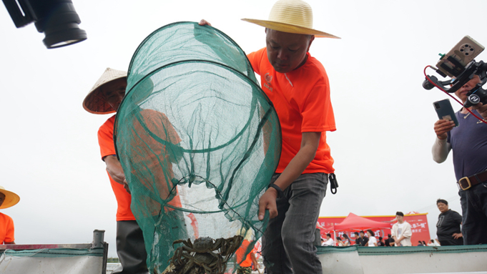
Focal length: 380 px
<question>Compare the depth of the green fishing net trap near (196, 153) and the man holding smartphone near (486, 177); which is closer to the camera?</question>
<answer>The green fishing net trap.</answer>
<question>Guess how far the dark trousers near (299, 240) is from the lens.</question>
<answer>1.55 m.</answer>
